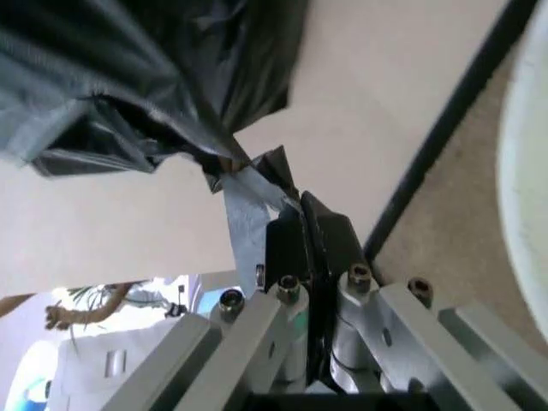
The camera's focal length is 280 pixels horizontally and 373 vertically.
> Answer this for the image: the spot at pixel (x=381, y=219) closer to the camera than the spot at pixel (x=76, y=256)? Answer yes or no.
no
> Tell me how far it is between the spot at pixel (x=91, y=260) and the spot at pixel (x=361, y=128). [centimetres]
Approximately 57.2 cm.
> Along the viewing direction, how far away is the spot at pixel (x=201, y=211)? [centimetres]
It's roughly 55.1 cm from the lens.
